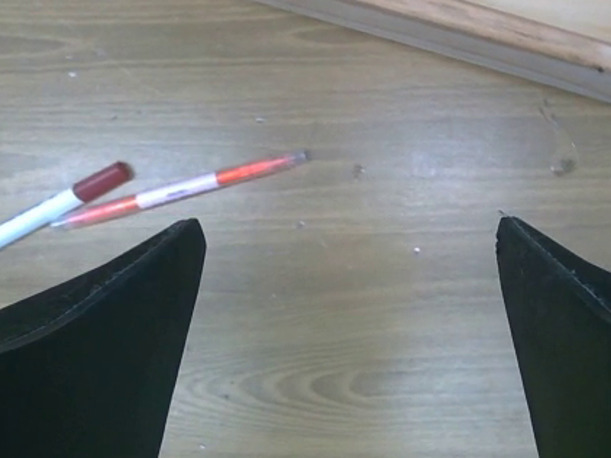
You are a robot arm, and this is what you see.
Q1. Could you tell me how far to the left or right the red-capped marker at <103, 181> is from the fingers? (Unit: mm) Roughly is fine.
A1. 152 mm to the left

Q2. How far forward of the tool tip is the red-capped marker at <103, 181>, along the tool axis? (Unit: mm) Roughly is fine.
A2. 125 mm

